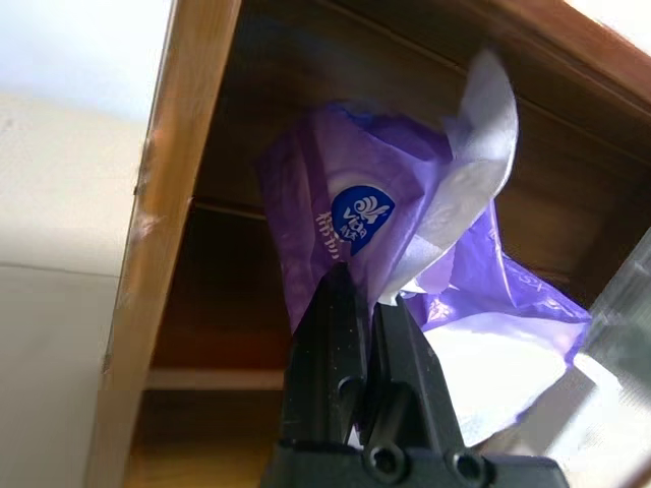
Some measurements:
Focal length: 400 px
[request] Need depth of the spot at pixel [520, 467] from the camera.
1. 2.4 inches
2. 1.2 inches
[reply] 1. 2.4 inches
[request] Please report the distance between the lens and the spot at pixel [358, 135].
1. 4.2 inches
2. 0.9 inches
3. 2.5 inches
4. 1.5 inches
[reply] 1. 4.2 inches
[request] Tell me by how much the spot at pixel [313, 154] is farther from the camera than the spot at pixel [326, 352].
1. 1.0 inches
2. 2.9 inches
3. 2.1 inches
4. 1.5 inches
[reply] 3. 2.1 inches
